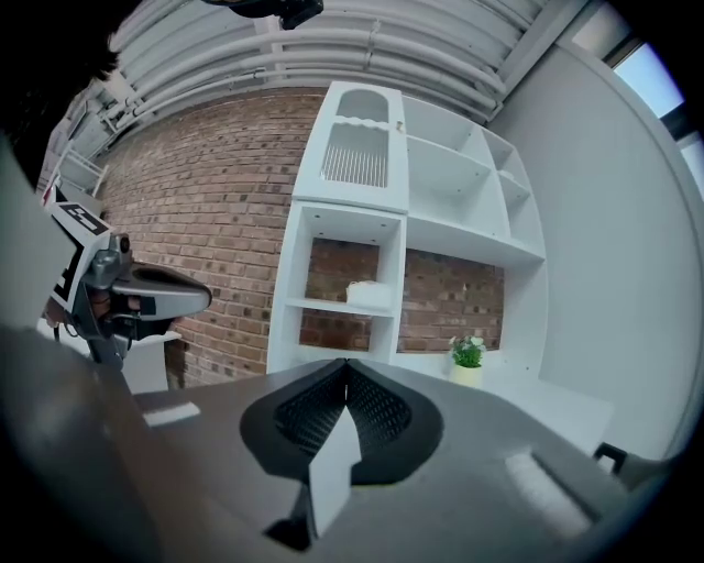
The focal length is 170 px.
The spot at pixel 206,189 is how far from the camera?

Approximately 66.9 centimetres

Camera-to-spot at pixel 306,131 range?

Approximately 75.2 centimetres

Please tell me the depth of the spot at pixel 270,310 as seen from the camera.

Approximately 64.5 centimetres

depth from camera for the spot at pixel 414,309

Approximately 70.0 centimetres

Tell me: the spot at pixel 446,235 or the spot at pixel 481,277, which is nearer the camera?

The spot at pixel 446,235

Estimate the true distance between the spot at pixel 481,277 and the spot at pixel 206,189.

Approximately 155.1 centimetres

